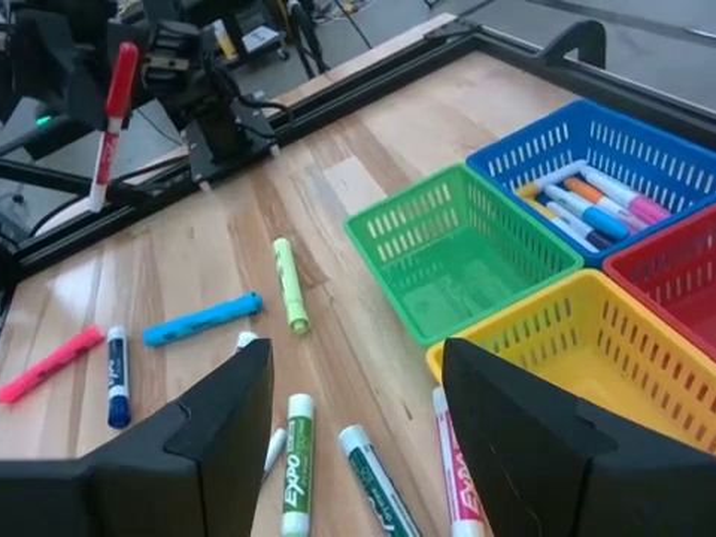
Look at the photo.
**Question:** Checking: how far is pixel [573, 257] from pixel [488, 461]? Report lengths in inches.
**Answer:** about 9.8 in

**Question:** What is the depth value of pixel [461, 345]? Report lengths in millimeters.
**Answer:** about 103 mm

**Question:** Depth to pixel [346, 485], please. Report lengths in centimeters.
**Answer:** about 30.4 cm

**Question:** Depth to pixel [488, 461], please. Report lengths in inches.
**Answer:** about 3.4 in

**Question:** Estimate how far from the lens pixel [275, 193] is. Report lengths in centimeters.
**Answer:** about 58.2 cm

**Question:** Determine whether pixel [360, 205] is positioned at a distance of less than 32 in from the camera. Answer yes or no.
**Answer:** yes

